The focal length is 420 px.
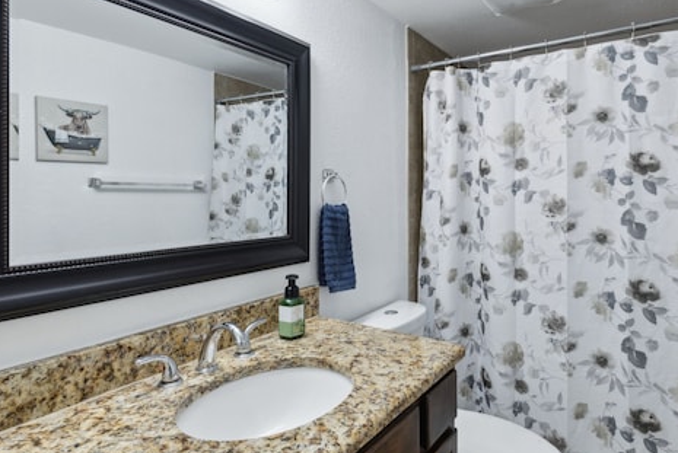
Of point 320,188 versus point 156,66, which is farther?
point 320,188

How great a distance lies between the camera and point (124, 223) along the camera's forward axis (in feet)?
3.36

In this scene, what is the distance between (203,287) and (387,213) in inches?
37.3

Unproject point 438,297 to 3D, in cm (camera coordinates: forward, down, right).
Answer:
(199, 34, 48)

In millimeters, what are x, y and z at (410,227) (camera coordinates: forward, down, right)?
(2074, 4, 362)

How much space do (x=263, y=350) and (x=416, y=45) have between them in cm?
164

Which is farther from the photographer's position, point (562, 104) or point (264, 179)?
point (562, 104)

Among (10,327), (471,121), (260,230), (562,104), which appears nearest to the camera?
(10,327)

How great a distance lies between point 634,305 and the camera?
4.88ft

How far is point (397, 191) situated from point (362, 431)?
134 cm

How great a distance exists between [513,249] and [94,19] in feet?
5.33

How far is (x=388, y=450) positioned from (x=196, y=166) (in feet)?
2.72

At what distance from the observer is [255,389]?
42.9 inches

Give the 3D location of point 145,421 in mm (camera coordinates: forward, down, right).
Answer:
(848, 356, -350)

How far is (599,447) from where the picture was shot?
1605 mm

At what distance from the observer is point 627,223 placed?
58.4 inches

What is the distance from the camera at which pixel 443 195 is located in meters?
1.96

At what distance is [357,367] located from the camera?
1.04 metres

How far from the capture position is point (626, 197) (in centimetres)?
148

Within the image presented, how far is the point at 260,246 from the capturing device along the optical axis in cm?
132

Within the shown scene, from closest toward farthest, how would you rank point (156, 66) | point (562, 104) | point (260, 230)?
point (156, 66), point (260, 230), point (562, 104)

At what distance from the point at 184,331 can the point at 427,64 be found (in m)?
1.60

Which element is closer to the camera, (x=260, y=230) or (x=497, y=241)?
(x=260, y=230)
